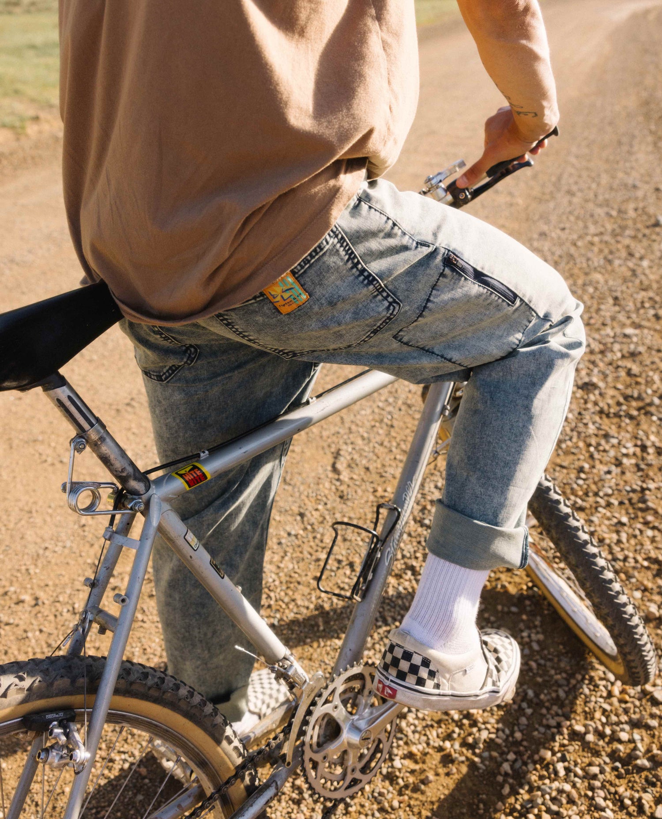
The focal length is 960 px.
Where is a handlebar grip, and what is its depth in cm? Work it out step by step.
Pixel: (509, 160)
Edges: (487, 175), (558, 130)
Apparent span = √((558 - 487)² + (175 - 130)²) = 84 px
Actual span ≈ 12.8 cm
Distance from the camera = focal length · actual span / apparent span = 960 · 12.8 / 84 = 146.3 cm
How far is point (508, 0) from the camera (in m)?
1.200
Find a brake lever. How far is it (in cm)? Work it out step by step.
Pixel: (479, 191)
Edges: (448, 202), (532, 160)
Apparent span = √((532 - 448)² + (202 - 160)²) = 94 px
Actual span ≈ 14.4 cm
Distance from the camera = focal length · actual span / apparent span = 960 · 14.4 / 94 = 147.1 cm
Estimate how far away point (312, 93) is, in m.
1.068
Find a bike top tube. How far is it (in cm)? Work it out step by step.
Pixel: (269, 434)
Edges: (156, 493), (392, 375)
Apparent span = √((392 - 156)² + (493 - 375)²) = 264 px
Actual span ≈ 37.0 cm
Distance from the camera = focal length · actual span / apparent span = 960 · 37.0 / 264 = 134.5 cm
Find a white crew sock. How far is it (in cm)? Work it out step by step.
Pixel: (446, 607)
Edges: (438, 650), (453, 564)
Apparent span = √((453 - 438)² + (650 - 564)²) = 87 px
Actual span ≈ 12.2 cm
Distance from the camera = focal length · actual span / apparent span = 960 · 12.2 / 87 = 134.6 cm
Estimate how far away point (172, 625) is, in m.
1.518
